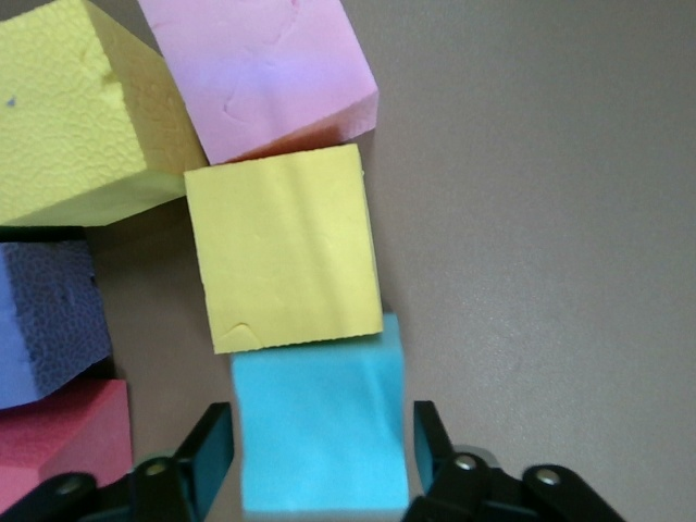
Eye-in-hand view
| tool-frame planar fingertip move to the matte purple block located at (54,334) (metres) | left 0.107; up 0.031 |
